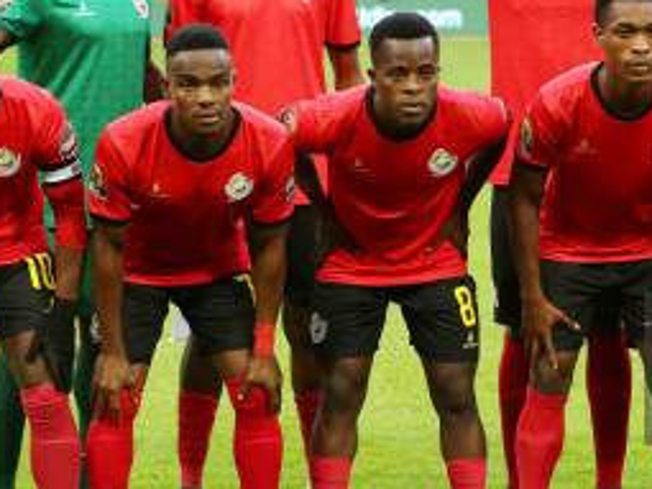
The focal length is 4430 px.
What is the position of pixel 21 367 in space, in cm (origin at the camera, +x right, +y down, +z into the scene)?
(-103, 41, 1501)

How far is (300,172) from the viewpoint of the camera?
15725 millimetres

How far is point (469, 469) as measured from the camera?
1553 centimetres

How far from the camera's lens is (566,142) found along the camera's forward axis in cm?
1528

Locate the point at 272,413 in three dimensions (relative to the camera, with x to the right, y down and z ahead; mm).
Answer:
(-186, 584, 15355)

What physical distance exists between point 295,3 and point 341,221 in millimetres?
1287

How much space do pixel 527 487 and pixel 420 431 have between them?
5.16m

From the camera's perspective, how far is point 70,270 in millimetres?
14955

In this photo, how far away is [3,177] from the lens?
48.7ft

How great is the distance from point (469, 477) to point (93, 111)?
206 cm

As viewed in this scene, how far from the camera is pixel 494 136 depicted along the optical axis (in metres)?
15.6

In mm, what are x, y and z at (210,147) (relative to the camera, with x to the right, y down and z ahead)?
(-385, -325, 14829)

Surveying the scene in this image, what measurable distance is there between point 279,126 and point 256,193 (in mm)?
289

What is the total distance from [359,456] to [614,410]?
2.91 m

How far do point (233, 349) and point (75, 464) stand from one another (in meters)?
0.67

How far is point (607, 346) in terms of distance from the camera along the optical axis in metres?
16.6

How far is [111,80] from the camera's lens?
16430 mm

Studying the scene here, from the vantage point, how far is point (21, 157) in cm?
1480
